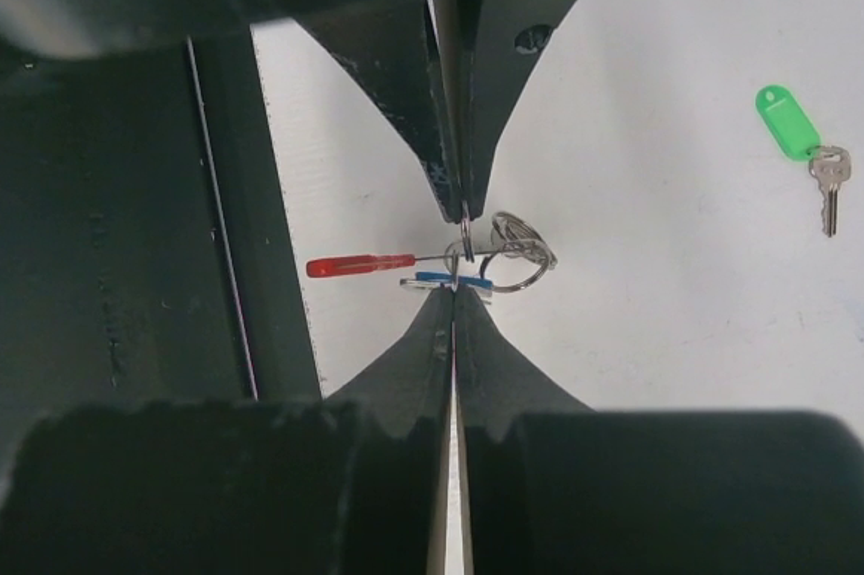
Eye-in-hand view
With the gripper opened to 5.4 centimetres, will the green key near [791, 128] fit between the fingers?
=> yes
If you measured the green key near [791, 128] with a tape, what would you get along its longest side?
=> 4.7 centimetres
Let me know the depth of the green key near [791, 128].
=> 33.1 centimetres
